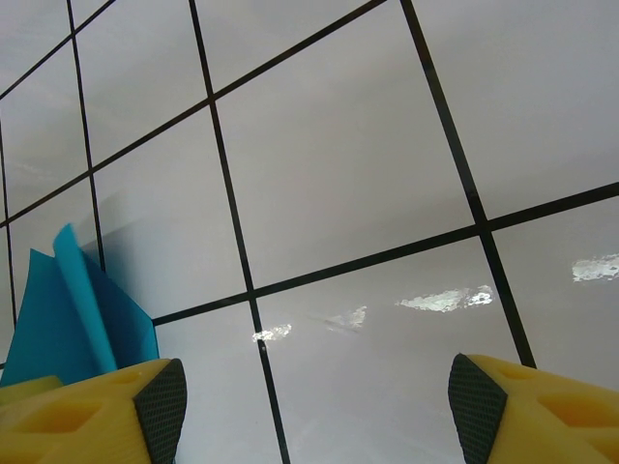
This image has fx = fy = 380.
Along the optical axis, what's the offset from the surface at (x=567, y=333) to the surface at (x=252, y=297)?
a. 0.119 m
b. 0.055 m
b
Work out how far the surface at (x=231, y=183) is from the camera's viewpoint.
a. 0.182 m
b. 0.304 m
a
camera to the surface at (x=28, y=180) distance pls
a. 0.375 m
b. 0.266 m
b
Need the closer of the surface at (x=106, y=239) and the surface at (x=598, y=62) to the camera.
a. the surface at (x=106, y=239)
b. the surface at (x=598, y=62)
b
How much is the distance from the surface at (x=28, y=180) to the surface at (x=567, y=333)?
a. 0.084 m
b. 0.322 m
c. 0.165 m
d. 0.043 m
b
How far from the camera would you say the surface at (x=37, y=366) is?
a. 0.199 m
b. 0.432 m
a
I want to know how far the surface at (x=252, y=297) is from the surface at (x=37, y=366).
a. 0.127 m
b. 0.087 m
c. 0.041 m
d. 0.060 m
a
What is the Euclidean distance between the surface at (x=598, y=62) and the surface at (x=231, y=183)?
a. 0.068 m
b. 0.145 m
b
